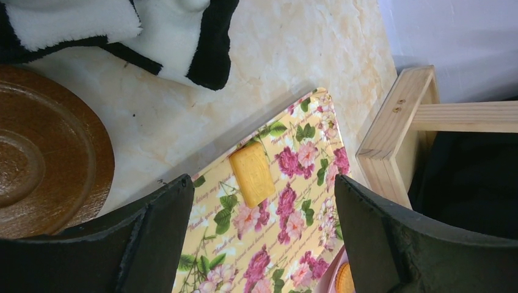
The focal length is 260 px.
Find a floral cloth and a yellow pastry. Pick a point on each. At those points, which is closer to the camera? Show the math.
Floral cloth: at (293, 244), depth: about 30.4 cm
Yellow pastry: at (251, 174), depth: about 24.6 cm
Depths: 24.6 < 30.4
Answer: yellow pastry
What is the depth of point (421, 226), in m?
0.076
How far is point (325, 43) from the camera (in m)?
0.335
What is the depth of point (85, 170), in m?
0.159
